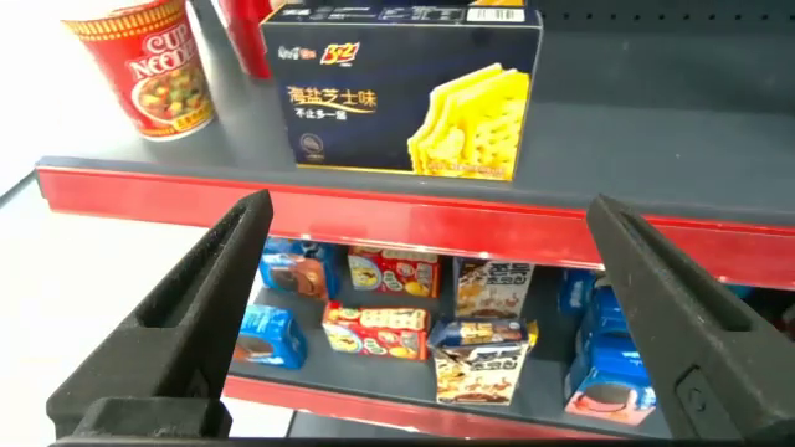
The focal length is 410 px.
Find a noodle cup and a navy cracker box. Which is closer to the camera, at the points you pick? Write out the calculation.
Noodle cup: pixel (139, 41), depth ≈ 27.5 cm
Navy cracker box: pixel (404, 78), depth ≈ 23.7 cm
Compare the depths: 23.7 < 27.5
Closer: navy cracker box
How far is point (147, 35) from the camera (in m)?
0.275
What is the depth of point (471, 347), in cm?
45.7
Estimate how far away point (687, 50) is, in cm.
37.1
